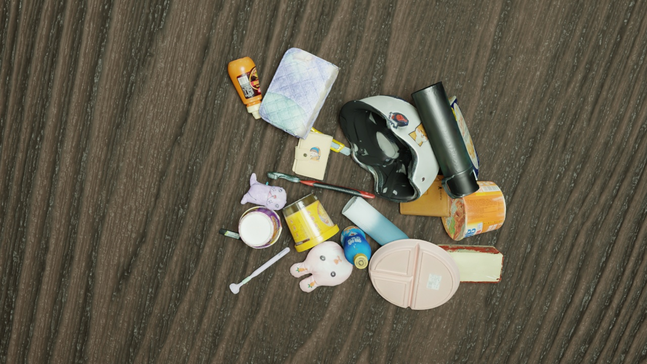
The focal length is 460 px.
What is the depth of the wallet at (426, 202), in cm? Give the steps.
Endpoints: (400, 203), (451, 203)
Actual size ≈ 12.8 cm
Size in the image = 451 - 400 = 51 px
Distance = focal length × actual size / size in the image = 460 × 12.8 / 51 = 115.5 cm
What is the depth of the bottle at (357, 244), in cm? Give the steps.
Endpoints: (349, 226), (363, 268)
Actual size ≈ 10.7 cm
Size in the image = √((363 - 349)² + (268 - 226)²) = 44 px
Distance = focal length × actual size / size in the image = 460 × 10.7 / 44 = 111.9 cm
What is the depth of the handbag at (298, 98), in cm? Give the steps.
Endpoints: (315, 55), (279, 128)
Actual size ≈ 19.8 cm
Size in the image = √((315 - 279)² + (128 - 55)²) = 81 px
Distance = focal length × actual size / size in the image = 460 × 19.8 / 81 = 112.4 cm
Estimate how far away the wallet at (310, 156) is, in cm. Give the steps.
Endpoints: (317, 133), (306, 177)
Actual size ≈ 11.4 cm
Size in the image = √((317 - 306)² + (177 - 133)²) = 45 px
Distance = focal length × actual size / size in the image = 460 × 11.4 / 45 = 116.5 cm
